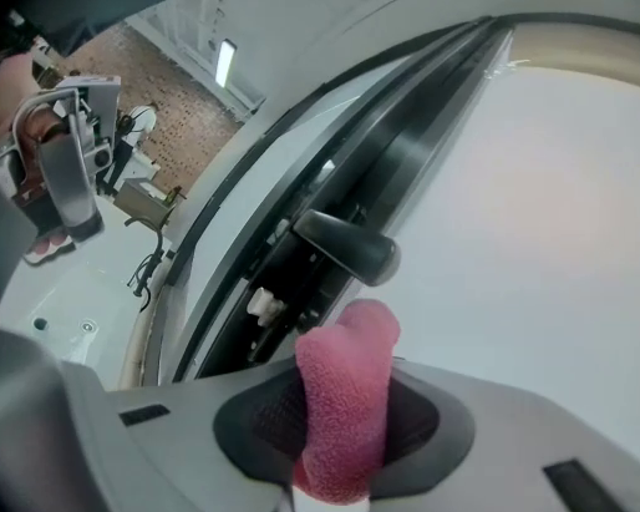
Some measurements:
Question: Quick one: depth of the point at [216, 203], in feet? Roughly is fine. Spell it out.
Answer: five feet

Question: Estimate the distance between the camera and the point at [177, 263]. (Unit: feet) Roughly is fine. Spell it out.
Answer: five feet

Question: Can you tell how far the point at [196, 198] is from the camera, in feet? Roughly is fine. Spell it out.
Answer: seven feet

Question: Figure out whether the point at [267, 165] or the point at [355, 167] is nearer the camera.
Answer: the point at [355, 167]

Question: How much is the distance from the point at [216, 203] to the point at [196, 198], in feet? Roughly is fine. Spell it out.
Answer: three feet

